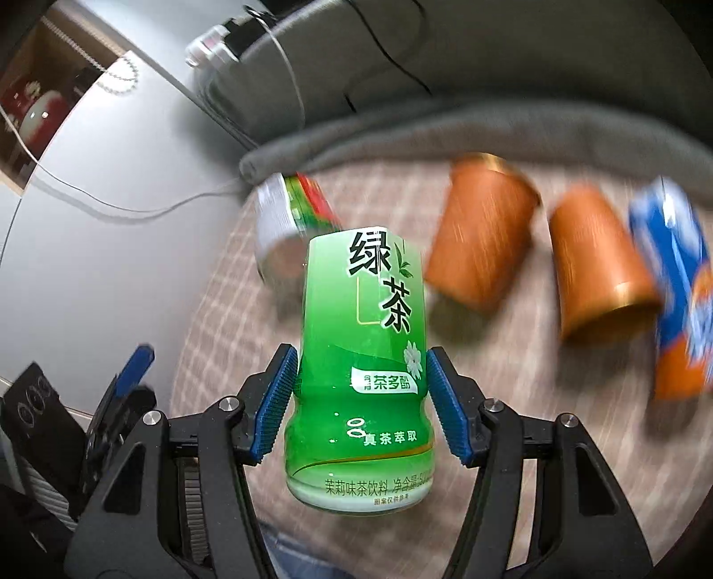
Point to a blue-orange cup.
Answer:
(678, 303)

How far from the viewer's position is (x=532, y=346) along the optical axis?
0.500ft

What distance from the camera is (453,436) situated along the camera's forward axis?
7.4cm

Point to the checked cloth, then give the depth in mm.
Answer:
[232,321], 317 mm

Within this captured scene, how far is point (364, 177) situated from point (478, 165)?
17.3 centimetres

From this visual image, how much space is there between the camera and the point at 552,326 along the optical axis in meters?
0.149

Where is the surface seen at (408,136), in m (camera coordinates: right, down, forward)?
(0.051, -0.147, 0.249)

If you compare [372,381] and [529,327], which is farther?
[529,327]

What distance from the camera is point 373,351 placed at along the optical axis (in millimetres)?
100

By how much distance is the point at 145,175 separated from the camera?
33.0 cm

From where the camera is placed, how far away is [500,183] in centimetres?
14.0

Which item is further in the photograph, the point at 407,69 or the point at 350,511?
the point at 407,69

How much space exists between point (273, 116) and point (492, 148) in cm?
31.6

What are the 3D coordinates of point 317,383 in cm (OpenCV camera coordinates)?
(-1.5, 3.8, 9.7)

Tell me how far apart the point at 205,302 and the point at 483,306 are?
0.387 meters

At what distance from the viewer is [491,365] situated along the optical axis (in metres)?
0.162

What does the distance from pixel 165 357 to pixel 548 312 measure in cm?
55.6

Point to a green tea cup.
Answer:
(363, 370)

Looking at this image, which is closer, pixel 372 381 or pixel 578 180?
pixel 372 381

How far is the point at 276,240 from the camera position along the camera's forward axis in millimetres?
201
